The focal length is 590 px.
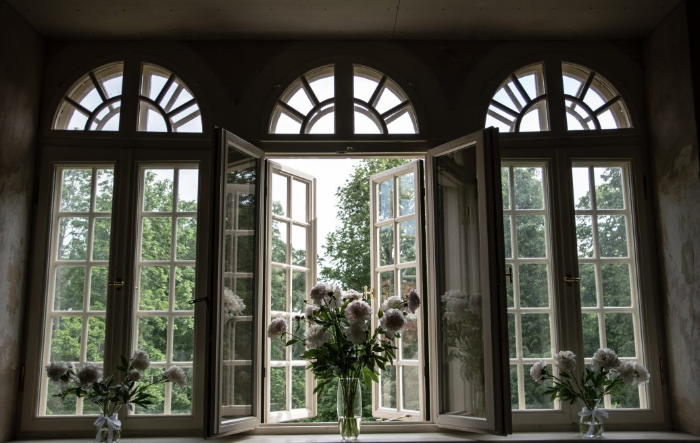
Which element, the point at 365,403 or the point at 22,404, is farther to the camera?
the point at 365,403

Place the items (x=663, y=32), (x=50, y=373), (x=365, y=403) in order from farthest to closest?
1. (x=365, y=403)
2. (x=663, y=32)
3. (x=50, y=373)

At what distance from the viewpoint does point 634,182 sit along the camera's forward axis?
4012 mm

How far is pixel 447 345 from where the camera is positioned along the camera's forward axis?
3.72 metres

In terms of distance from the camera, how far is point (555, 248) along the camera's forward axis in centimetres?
390

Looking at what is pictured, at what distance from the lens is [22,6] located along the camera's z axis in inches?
146

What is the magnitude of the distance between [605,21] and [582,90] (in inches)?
18.6

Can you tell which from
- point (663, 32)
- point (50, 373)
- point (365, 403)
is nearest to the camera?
point (50, 373)

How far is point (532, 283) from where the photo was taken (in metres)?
3.92

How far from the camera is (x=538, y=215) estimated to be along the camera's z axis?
399cm

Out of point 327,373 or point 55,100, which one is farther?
point 55,100

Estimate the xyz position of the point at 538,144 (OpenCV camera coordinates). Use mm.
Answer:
(1294, -527, 4047)

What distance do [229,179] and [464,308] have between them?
1657mm

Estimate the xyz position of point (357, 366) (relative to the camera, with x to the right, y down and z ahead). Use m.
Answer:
(0.04, 0.84, 3.43)

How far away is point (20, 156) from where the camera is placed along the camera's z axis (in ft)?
12.4

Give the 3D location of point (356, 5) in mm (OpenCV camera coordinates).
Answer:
(41, -1378, 3744)

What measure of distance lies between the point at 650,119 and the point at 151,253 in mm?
3510

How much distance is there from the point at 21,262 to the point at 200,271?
112 cm

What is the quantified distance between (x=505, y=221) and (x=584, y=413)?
4.25 feet

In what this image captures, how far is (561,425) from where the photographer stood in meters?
3.70

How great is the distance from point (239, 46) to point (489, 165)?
6.48 feet

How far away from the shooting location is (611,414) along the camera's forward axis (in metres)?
3.73

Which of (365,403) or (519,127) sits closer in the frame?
(519,127)
